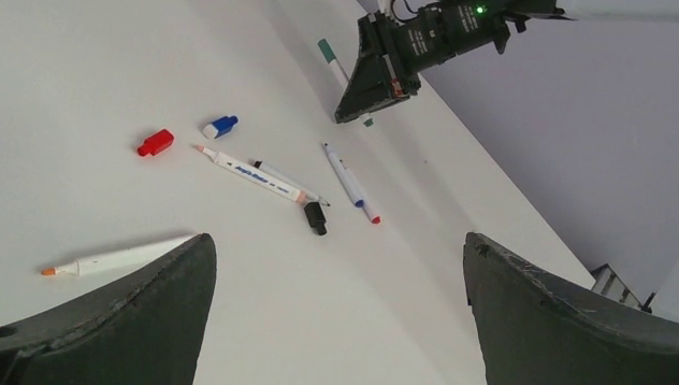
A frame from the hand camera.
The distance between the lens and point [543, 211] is 76.9 cm.
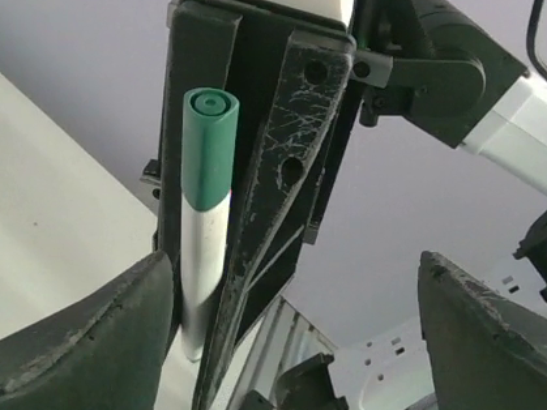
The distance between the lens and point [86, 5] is 73.4 cm.
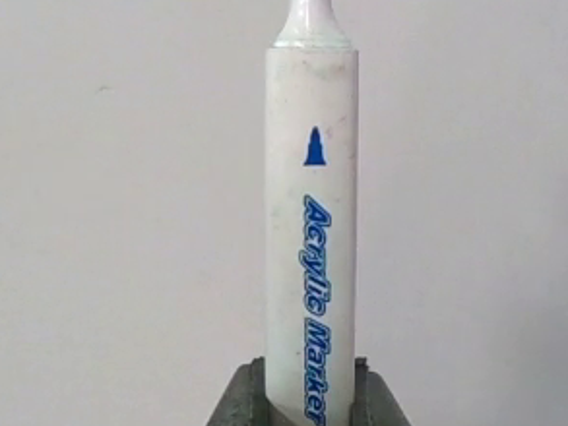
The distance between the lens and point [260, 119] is 24.5 cm.
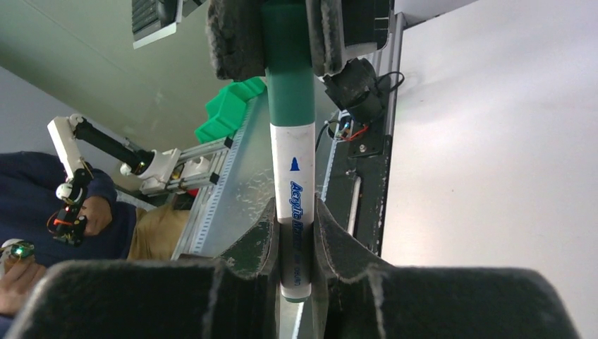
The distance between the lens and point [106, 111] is 187.7 cm.
